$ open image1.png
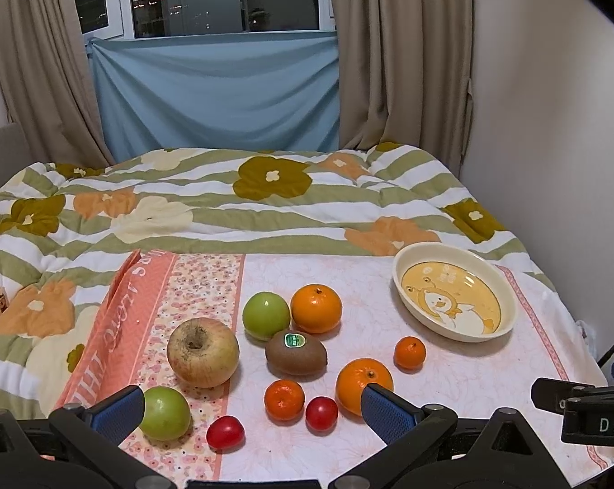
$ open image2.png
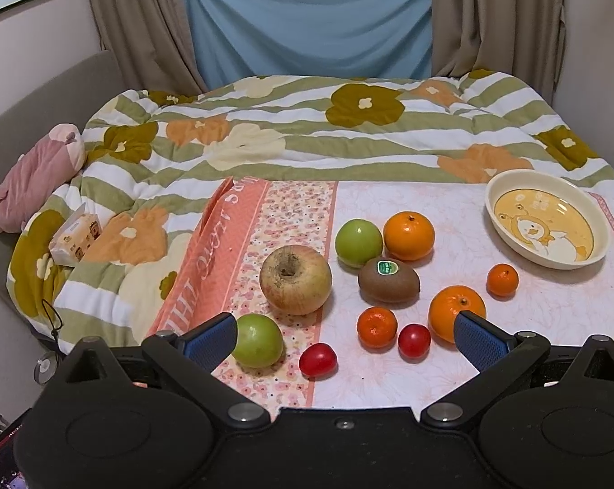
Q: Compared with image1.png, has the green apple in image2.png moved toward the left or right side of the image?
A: right
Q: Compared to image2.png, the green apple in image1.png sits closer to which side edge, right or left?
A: left
